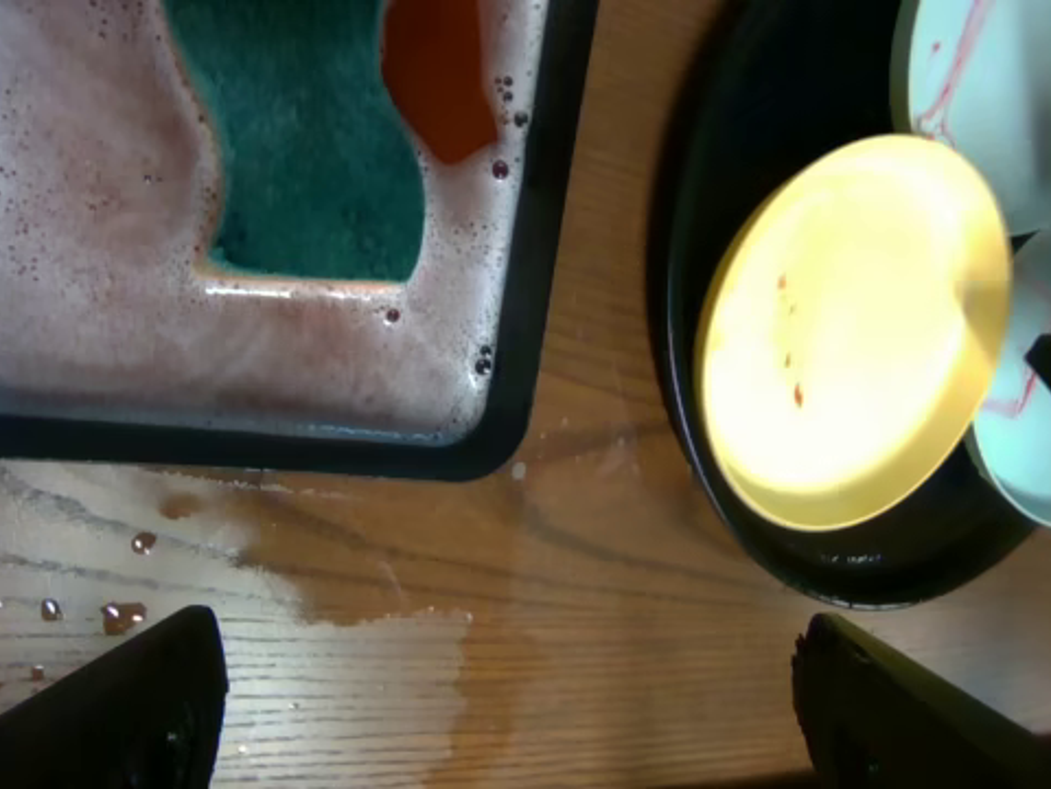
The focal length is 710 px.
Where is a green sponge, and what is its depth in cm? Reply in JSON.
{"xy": [322, 178], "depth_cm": 22.8}
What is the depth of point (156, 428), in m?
0.234
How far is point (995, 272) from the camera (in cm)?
36.1
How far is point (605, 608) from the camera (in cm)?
33.4
